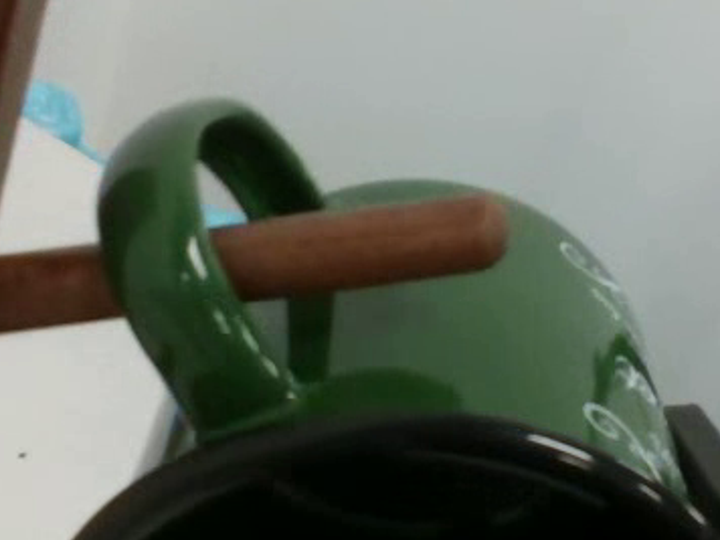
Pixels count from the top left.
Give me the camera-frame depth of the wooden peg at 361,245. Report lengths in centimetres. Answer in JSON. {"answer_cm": 13.6}
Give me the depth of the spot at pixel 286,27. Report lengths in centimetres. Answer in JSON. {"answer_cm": 94.1}
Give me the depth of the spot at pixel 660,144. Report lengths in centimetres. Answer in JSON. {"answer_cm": 90.0}
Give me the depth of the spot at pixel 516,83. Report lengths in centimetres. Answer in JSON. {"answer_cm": 90.9}
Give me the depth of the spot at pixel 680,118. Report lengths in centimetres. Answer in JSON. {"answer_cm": 88.6}
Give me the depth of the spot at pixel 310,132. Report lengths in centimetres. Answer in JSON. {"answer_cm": 97.8}
